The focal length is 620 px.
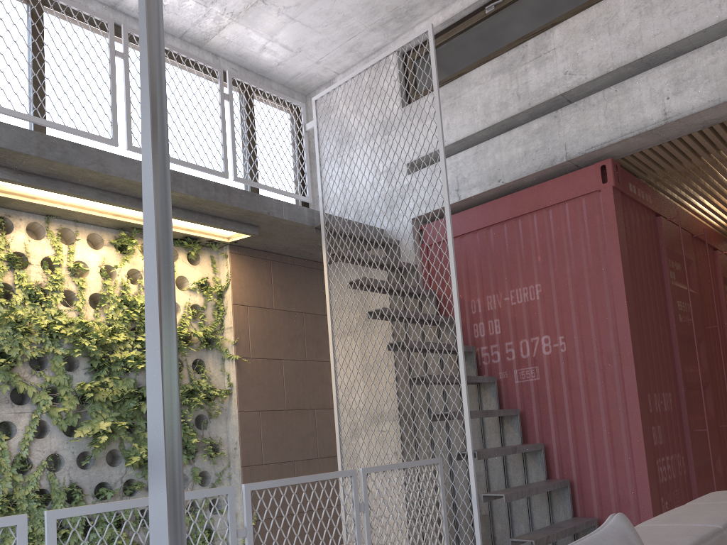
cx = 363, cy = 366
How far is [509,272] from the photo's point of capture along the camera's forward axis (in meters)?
5.44

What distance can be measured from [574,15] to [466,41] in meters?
1.08

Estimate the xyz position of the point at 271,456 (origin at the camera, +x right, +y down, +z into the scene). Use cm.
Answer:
(-87, 86, 591)

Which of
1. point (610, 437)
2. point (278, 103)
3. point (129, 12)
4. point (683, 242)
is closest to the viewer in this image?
point (610, 437)

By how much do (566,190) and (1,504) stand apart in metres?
4.88

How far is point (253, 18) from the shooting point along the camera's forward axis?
5.78 metres

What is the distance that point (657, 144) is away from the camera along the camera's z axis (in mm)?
4788

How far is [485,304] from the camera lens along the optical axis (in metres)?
5.58

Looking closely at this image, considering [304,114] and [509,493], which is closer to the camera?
[509,493]

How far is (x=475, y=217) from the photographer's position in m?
5.66

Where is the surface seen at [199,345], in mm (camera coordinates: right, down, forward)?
(-1501, -193, 5709)

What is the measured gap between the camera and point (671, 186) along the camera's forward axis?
575 cm

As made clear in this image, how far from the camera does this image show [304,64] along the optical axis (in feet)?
21.5

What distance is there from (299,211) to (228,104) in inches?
40.3

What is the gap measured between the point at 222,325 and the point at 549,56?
3667 mm

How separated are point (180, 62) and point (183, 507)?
554 cm

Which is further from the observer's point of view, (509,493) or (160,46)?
(509,493)

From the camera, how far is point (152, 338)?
5.70 ft

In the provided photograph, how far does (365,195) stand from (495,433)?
2.84 metres

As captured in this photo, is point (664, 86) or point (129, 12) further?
point (129, 12)

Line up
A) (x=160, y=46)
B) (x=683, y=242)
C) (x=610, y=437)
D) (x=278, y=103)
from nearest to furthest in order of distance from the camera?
(x=160, y=46) → (x=610, y=437) → (x=683, y=242) → (x=278, y=103)

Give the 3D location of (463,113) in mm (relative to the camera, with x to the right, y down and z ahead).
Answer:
(913, -2301, 5658)

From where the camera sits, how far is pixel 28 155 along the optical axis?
3856 mm
